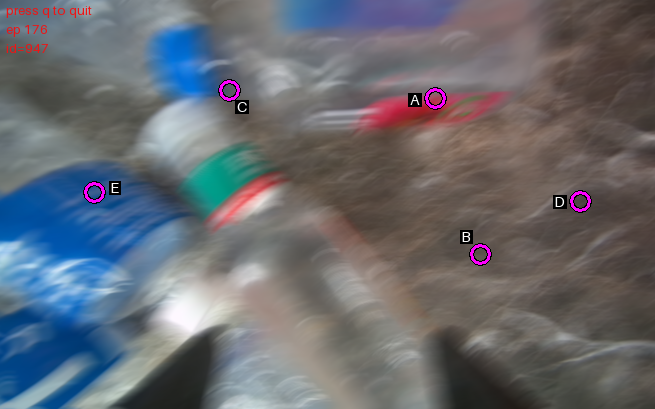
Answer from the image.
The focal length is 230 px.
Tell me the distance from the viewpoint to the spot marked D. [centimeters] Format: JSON {"result_cm": 18.0}
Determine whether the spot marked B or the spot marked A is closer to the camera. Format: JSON {"result": "spot marked A"}
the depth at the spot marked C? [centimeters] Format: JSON {"result_cm": 11.6}
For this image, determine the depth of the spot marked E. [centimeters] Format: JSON {"result_cm": 10.1}
